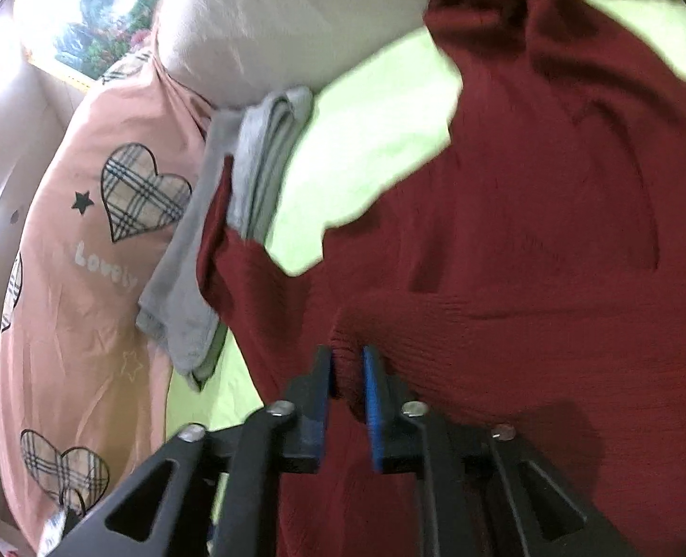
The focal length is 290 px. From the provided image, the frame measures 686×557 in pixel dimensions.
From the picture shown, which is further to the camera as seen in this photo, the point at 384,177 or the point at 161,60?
the point at 161,60

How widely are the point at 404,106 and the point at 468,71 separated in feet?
0.234

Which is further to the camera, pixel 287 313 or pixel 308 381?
pixel 287 313

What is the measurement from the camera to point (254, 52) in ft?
1.082

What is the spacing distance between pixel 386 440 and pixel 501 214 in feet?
0.421

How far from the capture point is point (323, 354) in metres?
0.108

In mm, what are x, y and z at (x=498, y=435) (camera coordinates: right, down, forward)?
(44, 44, 65)

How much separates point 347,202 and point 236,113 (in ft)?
1.279

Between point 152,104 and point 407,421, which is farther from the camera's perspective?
point 152,104

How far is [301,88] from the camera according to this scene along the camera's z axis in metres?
0.388

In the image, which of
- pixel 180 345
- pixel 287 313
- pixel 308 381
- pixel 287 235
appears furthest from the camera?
pixel 180 345

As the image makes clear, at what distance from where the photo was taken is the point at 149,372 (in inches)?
18.48

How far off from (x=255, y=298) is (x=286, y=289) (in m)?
0.026

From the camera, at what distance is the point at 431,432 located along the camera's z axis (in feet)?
0.220

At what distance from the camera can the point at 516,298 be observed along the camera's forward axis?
121 millimetres

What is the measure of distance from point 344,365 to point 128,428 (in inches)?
22.31

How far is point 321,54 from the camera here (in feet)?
1.035

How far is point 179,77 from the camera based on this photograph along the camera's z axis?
413 mm

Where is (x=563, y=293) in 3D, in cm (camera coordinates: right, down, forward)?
(10.6, 0.7, 11.0)

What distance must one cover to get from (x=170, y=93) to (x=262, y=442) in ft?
2.195

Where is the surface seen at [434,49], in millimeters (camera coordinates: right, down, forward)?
(90, -224, 209)

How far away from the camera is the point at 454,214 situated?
15.9 centimetres

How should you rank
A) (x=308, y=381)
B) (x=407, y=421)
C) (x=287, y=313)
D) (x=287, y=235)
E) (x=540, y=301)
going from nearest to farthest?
1. (x=407, y=421)
2. (x=308, y=381)
3. (x=540, y=301)
4. (x=287, y=313)
5. (x=287, y=235)
